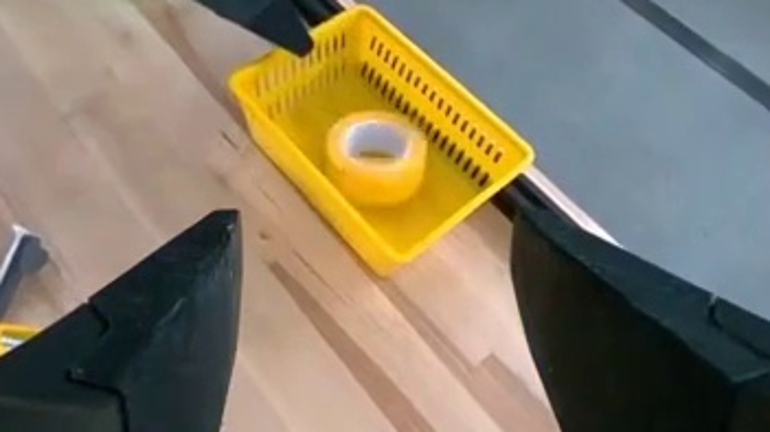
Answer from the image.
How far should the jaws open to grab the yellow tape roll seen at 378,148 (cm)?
5.8 centimetres, roughly.

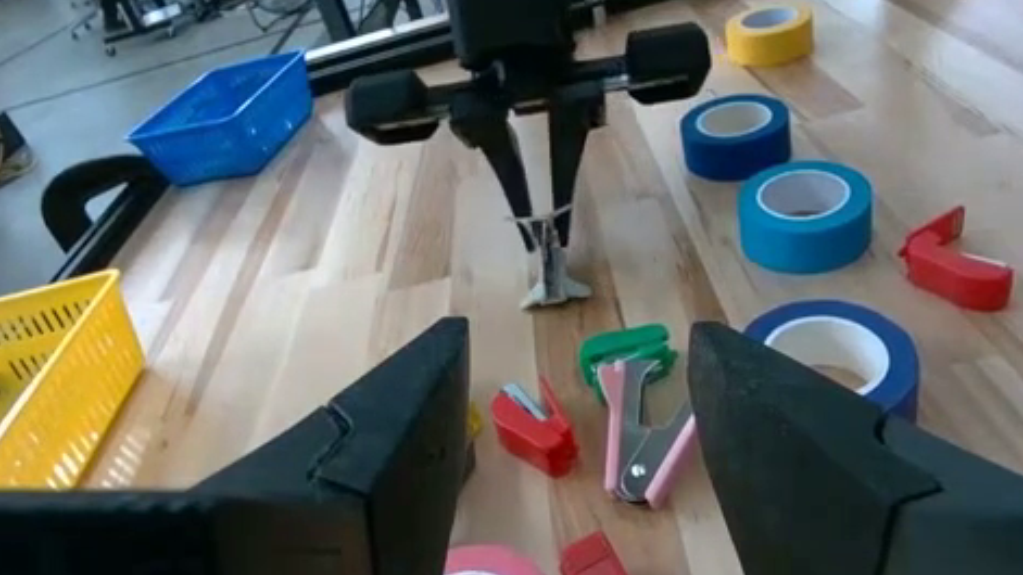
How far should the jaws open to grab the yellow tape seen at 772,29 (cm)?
5.9 centimetres, roughly.

